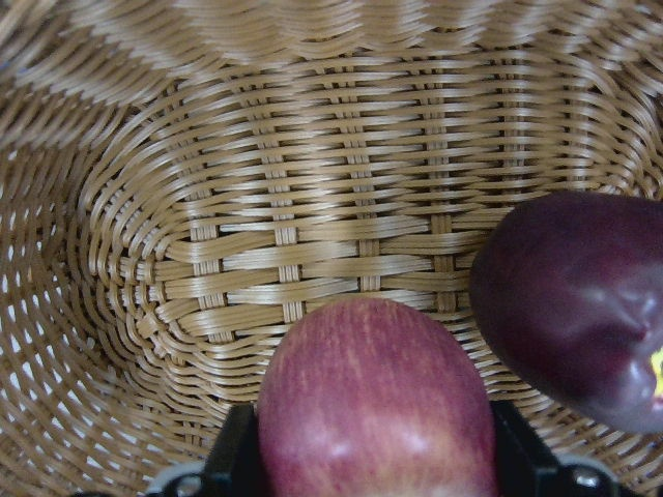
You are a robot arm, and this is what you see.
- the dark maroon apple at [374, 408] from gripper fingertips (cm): 5.1
